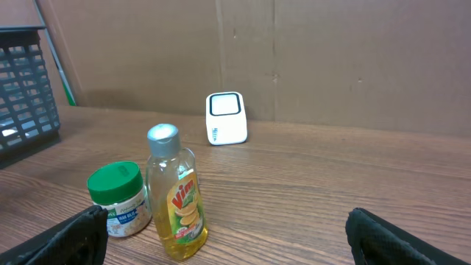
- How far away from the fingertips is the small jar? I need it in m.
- From the end effector fingertips to the small jar it is 0.254 metres.
